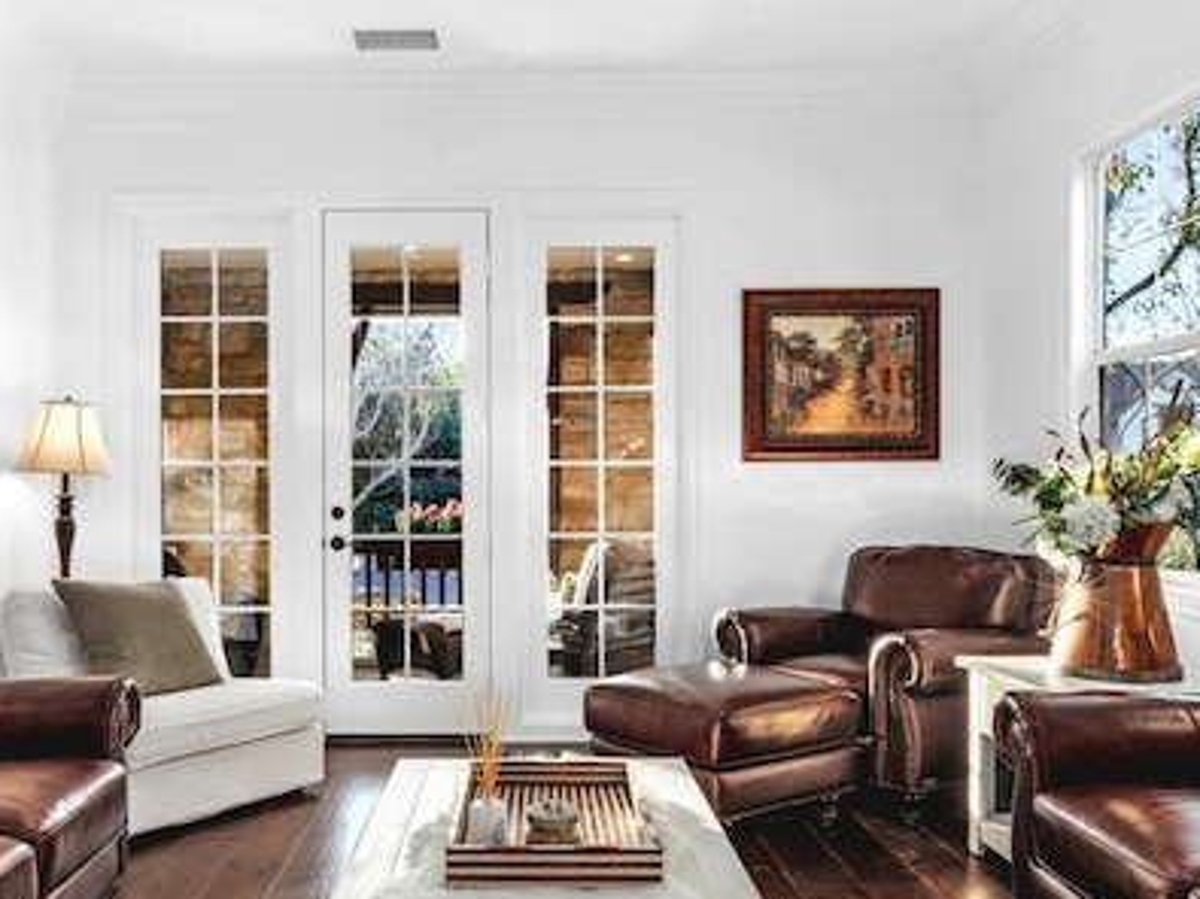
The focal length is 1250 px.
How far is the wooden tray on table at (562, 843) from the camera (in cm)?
217.7
